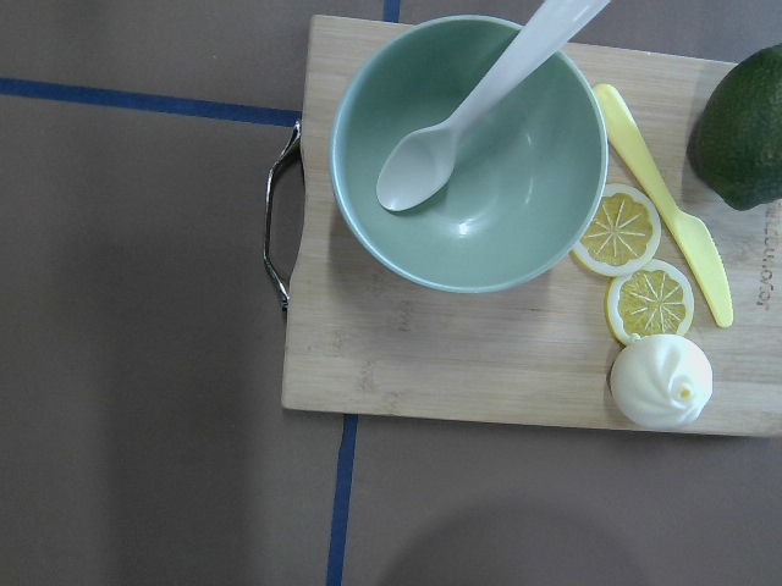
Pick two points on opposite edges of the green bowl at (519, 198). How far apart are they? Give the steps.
Real size ≈ 13.7 cm
Edge pixels: (352, 80), (583, 231)
Size in pixels = √((583 - 352)² + (231 - 80)²) = 276 px
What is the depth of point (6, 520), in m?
0.343
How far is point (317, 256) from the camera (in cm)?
34.5
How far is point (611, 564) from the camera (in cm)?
37.2
